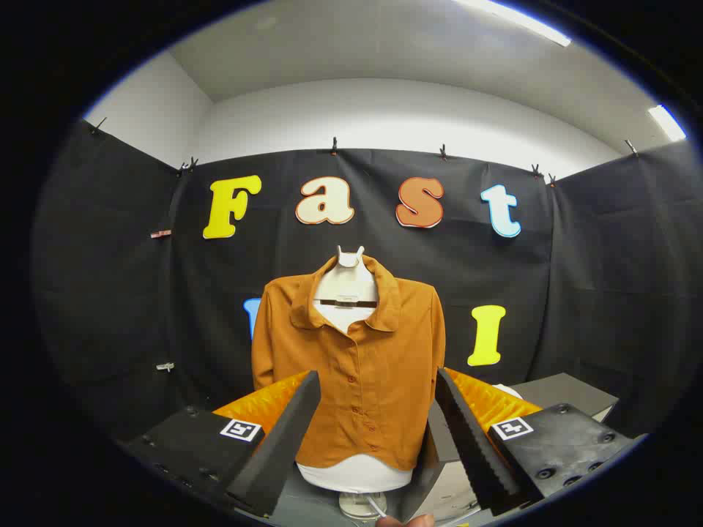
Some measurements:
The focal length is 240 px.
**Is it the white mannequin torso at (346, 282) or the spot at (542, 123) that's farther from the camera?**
spot at (542, 123)

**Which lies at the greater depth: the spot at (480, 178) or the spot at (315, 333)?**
spot at (480, 178)

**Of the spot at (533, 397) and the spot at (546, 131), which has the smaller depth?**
spot at (533, 397)

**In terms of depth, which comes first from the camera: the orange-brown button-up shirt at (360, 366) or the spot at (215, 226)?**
orange-brown button-up shirt at (360, 366)

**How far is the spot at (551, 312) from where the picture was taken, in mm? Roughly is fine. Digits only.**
838

